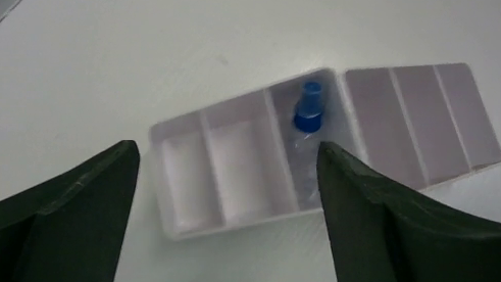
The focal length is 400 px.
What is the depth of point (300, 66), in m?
0.420
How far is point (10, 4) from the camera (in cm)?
42.2
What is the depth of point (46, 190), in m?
0.096
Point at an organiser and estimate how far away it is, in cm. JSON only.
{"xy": [242, 144], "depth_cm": 31.0}
